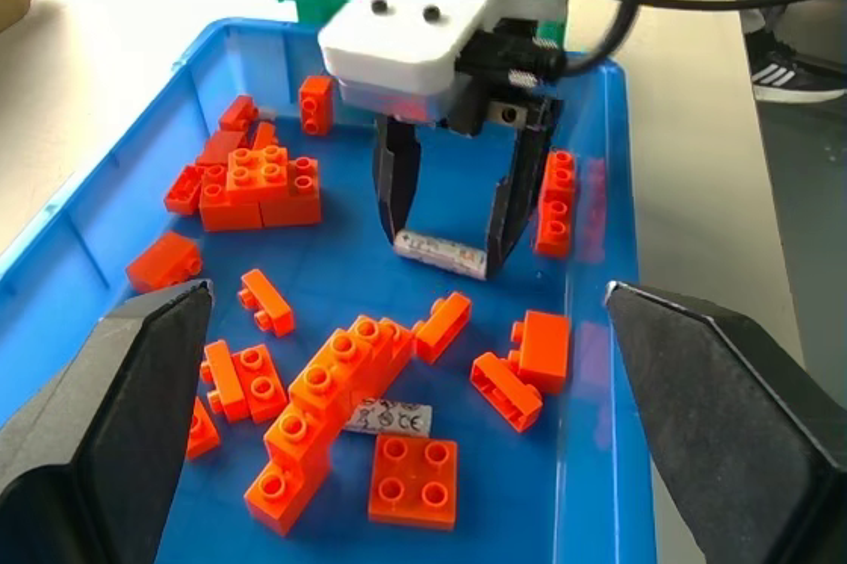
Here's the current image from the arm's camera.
Q: Verify: width of the orange brick located at (415, 469) > 0.6 inches? Return a boolean.
A: true
